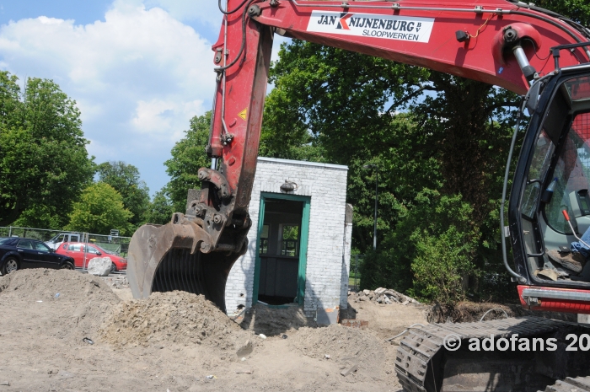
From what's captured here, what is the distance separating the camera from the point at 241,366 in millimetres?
7073

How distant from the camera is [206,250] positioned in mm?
7513

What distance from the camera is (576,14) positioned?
46.1 ft

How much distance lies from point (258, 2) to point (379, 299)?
1161 cm

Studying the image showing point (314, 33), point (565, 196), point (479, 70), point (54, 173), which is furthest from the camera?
point (54, 173)

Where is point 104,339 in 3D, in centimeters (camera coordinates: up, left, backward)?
(-186, 246, -740)

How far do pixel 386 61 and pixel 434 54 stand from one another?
9.99 meters

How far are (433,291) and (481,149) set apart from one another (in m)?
5.31

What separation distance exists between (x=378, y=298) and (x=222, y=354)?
10.7 meters

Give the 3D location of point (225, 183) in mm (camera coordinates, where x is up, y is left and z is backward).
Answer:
(169, 924, -7545)

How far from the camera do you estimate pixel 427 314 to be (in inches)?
498

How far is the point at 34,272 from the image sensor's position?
11.1 metres

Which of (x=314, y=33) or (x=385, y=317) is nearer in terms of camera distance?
(x=314, y=33)

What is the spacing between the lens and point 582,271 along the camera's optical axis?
4.31 metres

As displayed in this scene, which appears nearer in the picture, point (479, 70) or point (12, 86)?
point (479, 70)

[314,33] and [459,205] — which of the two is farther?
[459,205]

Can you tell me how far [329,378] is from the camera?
6.93 m

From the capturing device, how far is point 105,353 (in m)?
6.98

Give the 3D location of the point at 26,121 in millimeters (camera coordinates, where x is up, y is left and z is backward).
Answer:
(4752, 17186, -36429)

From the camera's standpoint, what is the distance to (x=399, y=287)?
20.3 m

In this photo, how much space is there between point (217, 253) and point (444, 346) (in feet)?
13.4

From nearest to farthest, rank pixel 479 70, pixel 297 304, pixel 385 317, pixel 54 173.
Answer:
pixel 479 70 < pixel 297 304 < pixel 385 317 < pixel 54 173

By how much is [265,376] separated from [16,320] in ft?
13.0
